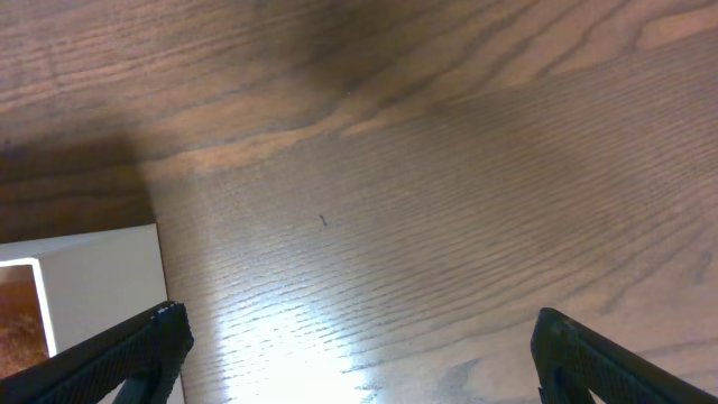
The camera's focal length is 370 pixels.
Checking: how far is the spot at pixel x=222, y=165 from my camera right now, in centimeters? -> ~24.6 centimeters
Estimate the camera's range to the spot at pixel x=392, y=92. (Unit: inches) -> ~9.9 inches
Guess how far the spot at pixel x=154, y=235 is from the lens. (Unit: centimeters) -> ~24.1 centimeters
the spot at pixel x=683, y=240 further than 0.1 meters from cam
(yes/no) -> yes
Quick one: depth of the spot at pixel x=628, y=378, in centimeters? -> ~6.3 centimeters
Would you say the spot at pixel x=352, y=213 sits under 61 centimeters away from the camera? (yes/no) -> yes
